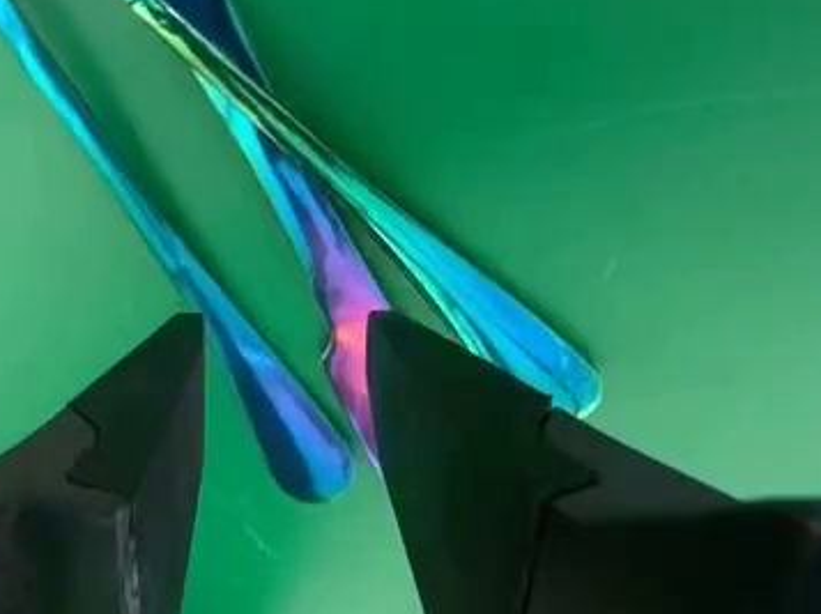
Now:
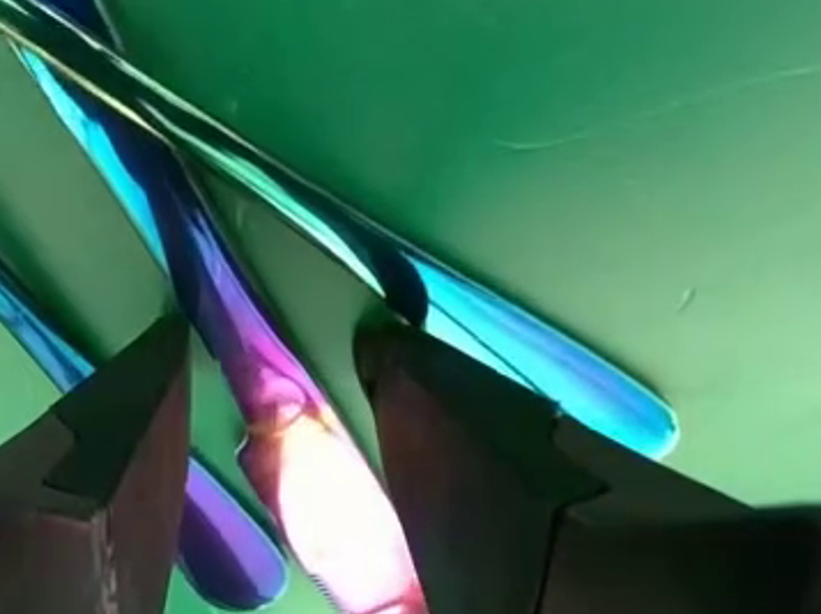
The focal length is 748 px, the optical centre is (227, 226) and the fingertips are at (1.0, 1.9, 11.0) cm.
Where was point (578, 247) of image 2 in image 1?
[530, 224]
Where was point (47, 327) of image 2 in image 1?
[197, 270]
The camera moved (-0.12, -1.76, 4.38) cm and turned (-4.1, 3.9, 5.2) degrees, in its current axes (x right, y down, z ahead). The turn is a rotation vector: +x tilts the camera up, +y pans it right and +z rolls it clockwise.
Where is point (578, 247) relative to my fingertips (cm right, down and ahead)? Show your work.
Match in image 1: (530, 224)
Lens distortion: small
With the camera's turn undone = (530, 224) rotated by (4.1, -3.9, -5.2) degrees = (470, 146)
Shift in x = 470 − 578 = -108 px
Pixels from centre = 470 − 227 = 243 px
Depth = (focal length × move right − pixels from centre × move ahead) / shift = (748 × (-0.12) − 243 × 4.38) / (-108) = (-89.76 − 1064.34) / (-108) = -1154.1 / (-108) = 10.7 cm
Right of the camera = (x − centre x) × depth / focal length = (578 − 227) × 10.7 / 748 = 5.0 cm
Down from the camera = (y − centre y) × depth / focal length = (247 − 226) × 10.7 / 748 = 0.3 cm
Offset = (right, down, depth) − fingertips = (5.0, 0.3, 10.7) − (1.0, 1.9, 11.0) = (4.0, -1.6, -0.3) cm
Between the fingers? maybe
